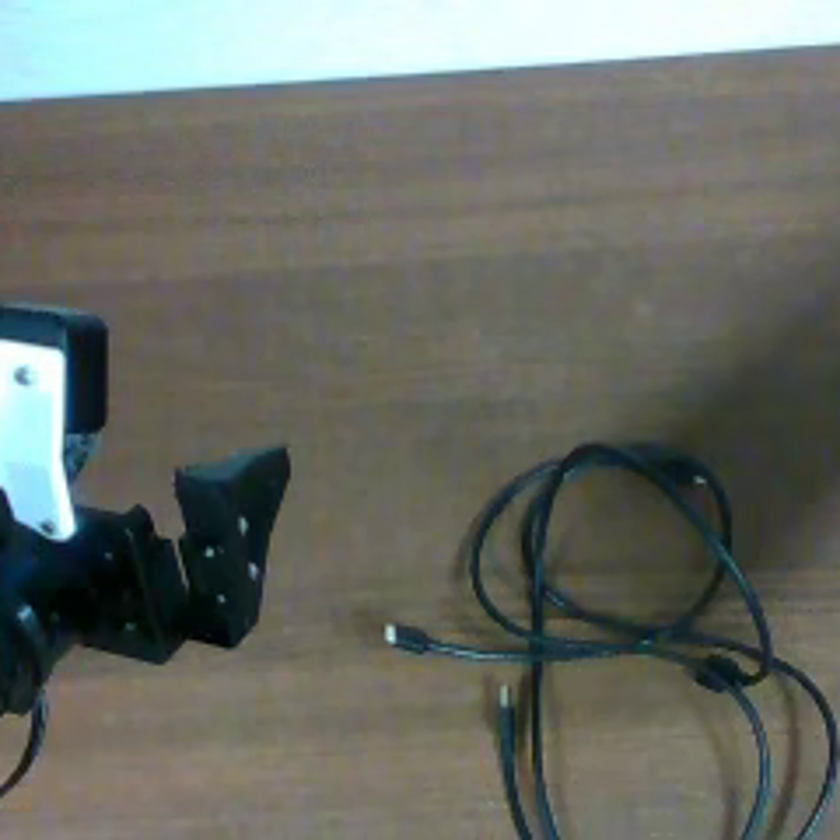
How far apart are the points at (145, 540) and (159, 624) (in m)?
0.034
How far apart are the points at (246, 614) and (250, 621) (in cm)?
0.4
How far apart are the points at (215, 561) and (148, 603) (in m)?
0.028
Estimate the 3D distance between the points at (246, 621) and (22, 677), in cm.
8.6
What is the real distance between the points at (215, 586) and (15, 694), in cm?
8.1
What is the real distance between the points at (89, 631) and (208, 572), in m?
0.051
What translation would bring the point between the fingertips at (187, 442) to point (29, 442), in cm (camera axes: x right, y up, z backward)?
-6.1, -0.2, 1.4
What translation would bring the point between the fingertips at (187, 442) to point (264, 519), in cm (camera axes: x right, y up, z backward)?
3.7, -3.4, 3.7
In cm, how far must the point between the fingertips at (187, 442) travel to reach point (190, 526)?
9.1
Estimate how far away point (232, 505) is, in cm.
57.6
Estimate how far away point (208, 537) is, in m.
0.578
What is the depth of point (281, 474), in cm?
63.4
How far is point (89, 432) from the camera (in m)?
0.677
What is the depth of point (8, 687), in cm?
54.7
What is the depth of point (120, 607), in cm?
58.3
